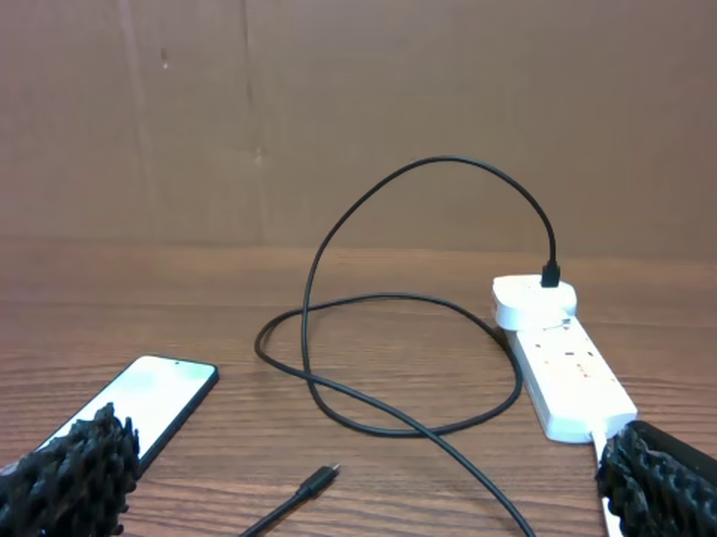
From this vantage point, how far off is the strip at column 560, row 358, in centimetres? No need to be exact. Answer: around 37 centimetres
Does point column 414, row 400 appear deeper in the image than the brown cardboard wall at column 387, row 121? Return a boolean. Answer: false
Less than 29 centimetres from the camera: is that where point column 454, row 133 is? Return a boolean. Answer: false
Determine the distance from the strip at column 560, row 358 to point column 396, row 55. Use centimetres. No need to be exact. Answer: around 37 centimetres
